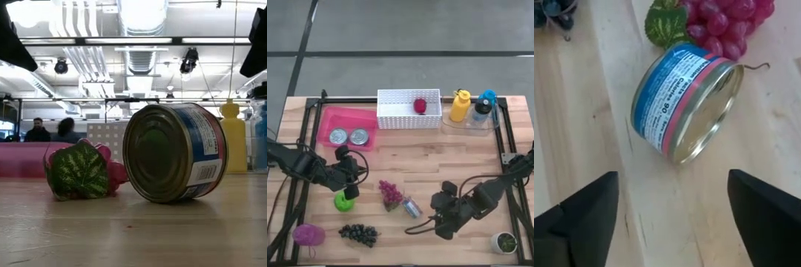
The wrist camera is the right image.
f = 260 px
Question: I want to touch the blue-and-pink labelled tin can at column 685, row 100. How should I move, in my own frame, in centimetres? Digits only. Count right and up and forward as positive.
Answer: [0.8, 2.3, 5.7]

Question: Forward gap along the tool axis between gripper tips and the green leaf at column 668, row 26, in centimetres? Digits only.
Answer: 14.9

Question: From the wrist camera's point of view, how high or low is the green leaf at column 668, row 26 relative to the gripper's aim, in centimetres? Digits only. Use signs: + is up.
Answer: 7.0

